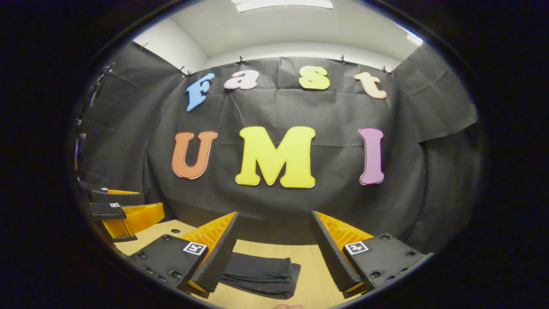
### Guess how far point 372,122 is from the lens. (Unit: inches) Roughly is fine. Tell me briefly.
Estimated at 23 inches.

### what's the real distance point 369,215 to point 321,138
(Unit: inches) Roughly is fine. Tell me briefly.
They're about 20 inches apart.

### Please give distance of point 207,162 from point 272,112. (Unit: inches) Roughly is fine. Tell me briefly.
17 inches

